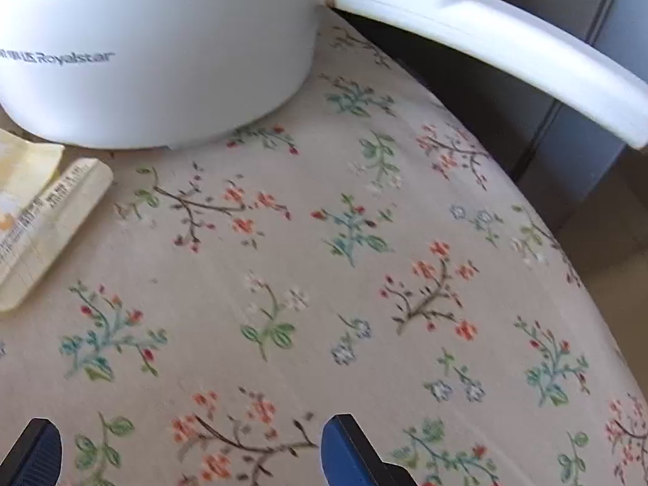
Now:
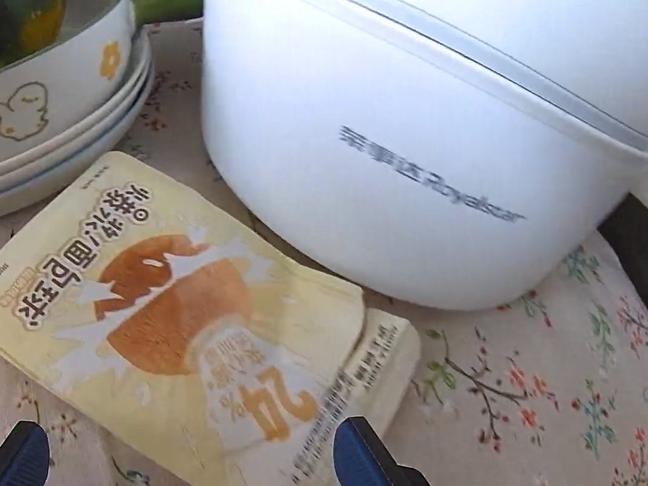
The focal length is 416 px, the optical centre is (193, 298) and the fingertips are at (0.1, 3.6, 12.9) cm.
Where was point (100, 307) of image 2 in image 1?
out of view
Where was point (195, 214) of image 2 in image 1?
out of view
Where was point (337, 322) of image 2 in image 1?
[42, 169]
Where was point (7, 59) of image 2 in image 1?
out of view
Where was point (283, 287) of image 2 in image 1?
[15, 158]
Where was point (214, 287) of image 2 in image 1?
out of view
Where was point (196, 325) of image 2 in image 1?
out of view
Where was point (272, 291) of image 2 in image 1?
[5, 161]
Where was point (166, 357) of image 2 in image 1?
out of view
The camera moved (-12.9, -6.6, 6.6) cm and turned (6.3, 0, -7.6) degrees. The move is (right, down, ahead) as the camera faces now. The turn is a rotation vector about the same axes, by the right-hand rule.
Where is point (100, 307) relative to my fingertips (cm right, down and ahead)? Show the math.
Same point in image 1: out of view, so can't triangulate
Estimated depth ≈ 13.9 cm
Right of the camera = (x - centre x) × depth / focal length = (100 - 193) × 13.9 / 416 = -3.1 cm
Down from the camera = (y - centre y) × depth / focal length = (307 - 298) × 13.9 / 416 = 0.3 cm
From the fingertips = (right, down, depth) - fingertips = (-3.1, 0.3, 13.9) - (0.1, 3.6, 12.9) = (-3.2, -3.3, 1.0) cm
Is that point where the fingertips would close? no
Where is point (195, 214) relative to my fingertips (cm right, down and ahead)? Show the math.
Same point in image 1: out of view, so can't triangulate
Estimated depth ≈ 16.2 cm
Right of the camera = (x - centre x) × depth / focal length = (195 - 193) × 16.2 / 416 = 0.1 cm
Down from the camera = (y - centre y) × depth / focal length = (214 - 298) × 16.2 / 416 = -3.3 cm
From the fingertips = (right, down, depth) - fingertips = (0.1, -3.3, 16.2) - (0.1, 3.6, 12.9) = (0.0, -6.9, 3.3) cm
Is that point where the fingertips would close? no
